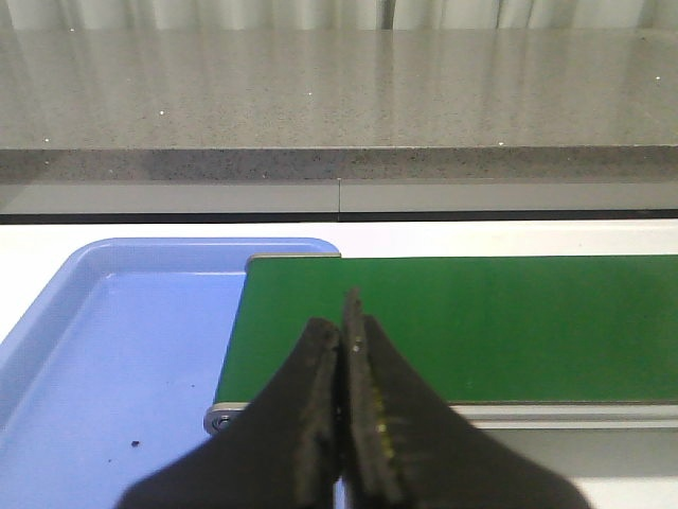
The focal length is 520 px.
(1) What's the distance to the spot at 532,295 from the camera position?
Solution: ~0.392 m
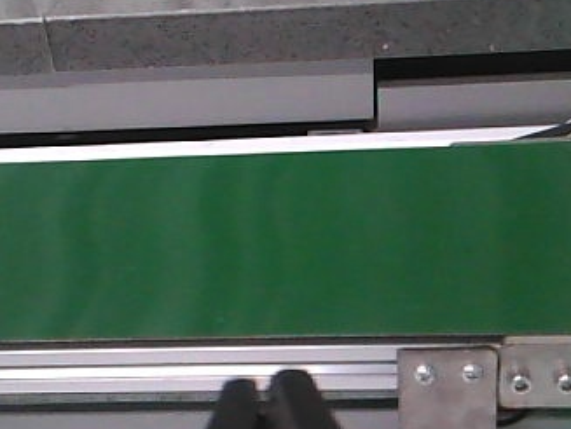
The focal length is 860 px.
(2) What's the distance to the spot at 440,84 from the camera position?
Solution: ~0.608 m
